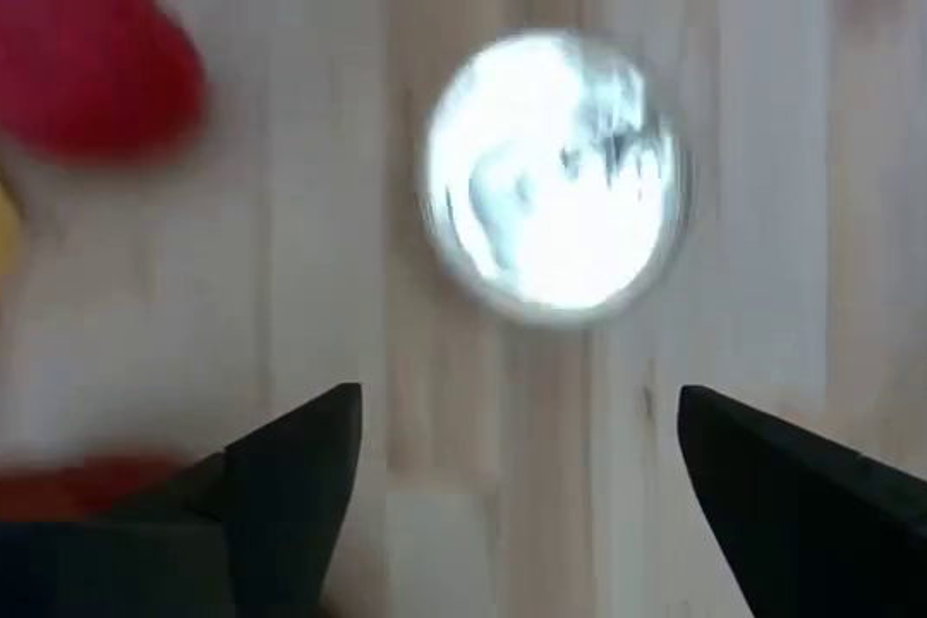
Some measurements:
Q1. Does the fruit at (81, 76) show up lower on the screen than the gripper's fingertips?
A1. no

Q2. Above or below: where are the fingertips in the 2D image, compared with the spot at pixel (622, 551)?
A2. above

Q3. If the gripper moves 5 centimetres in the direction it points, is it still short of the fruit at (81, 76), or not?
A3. yes

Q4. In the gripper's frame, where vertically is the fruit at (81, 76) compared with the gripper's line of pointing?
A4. up: 6.3 centimetres

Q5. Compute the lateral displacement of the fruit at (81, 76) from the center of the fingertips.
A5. left: 12.2 centimetres

